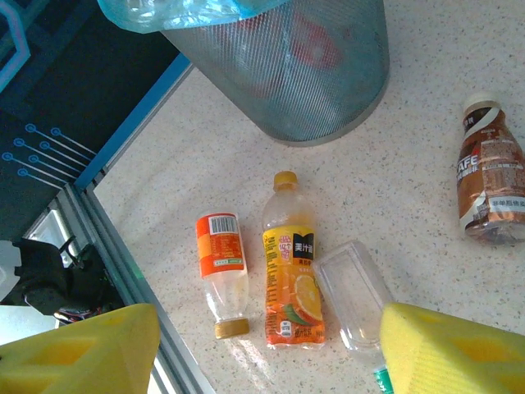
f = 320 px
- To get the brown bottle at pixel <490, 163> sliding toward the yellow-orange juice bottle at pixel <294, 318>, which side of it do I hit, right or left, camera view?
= right
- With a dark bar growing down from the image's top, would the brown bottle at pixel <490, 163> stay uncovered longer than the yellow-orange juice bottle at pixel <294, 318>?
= no
